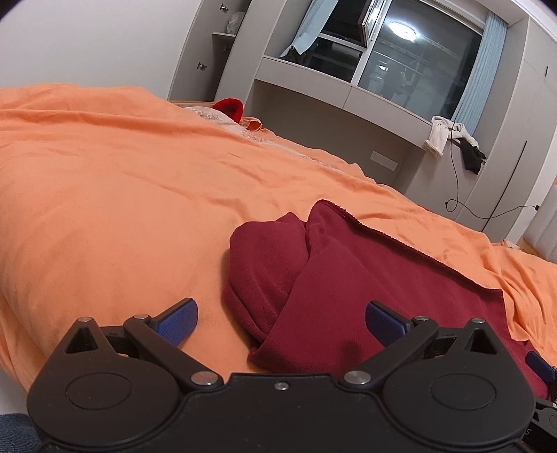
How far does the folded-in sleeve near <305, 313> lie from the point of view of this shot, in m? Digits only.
0.166
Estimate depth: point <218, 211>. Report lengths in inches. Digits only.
10.6
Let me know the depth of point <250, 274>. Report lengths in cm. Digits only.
17.5
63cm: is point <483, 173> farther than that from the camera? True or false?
true
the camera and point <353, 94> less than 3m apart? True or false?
true
